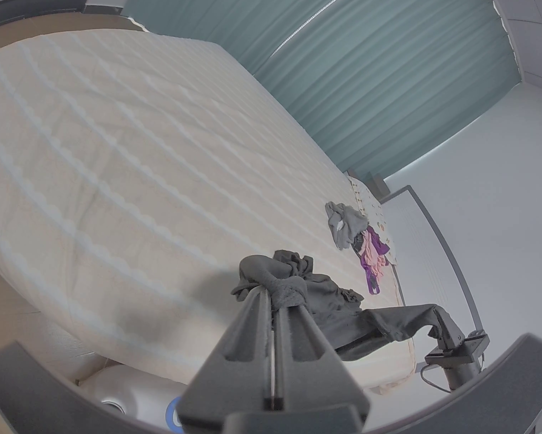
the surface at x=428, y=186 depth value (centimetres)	134
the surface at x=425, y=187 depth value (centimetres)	137
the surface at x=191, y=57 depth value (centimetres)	57
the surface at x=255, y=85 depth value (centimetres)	100
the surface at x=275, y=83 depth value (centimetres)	134
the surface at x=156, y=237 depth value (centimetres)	25
